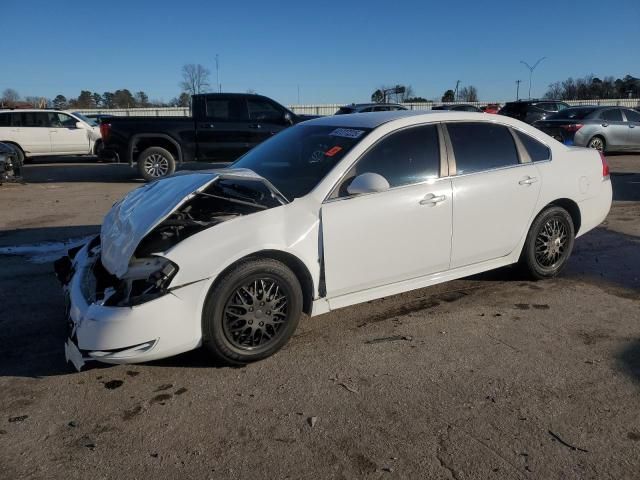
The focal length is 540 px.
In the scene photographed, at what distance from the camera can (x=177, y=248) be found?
3.22 m

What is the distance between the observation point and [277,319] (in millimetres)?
3543

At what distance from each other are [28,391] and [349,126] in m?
2.93

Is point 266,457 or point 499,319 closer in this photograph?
point 266,457

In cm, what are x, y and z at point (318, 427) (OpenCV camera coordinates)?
(-1, 99, 284)

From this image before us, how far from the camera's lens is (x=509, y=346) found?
3.75 m

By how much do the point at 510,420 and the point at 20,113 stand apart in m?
17.6

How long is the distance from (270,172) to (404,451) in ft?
8.23

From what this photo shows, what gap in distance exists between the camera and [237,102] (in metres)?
12.3

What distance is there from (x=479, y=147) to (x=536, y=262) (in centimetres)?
123

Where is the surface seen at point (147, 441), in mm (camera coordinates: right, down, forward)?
(-874, 1021, 2734)

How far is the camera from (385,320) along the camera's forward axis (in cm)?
422

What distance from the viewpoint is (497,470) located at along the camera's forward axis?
248cm

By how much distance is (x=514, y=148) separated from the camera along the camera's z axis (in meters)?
4.79

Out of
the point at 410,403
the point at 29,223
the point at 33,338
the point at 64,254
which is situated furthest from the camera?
the point at 29,223

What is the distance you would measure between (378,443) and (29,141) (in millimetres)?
17169

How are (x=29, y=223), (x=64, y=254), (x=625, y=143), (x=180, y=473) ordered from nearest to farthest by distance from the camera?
(x=180, y=473)
(x=64, y=254)
(x=29, y=223)
(x=625, y=143)

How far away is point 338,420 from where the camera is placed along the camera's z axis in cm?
289

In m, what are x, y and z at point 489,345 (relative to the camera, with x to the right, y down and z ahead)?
(1.18, 0.74, 3.77)

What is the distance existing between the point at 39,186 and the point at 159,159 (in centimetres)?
282

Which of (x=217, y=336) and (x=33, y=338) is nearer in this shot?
(x=217, y=336)

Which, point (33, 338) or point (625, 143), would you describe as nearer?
point (33, 338)

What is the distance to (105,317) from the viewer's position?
3055 millimetres
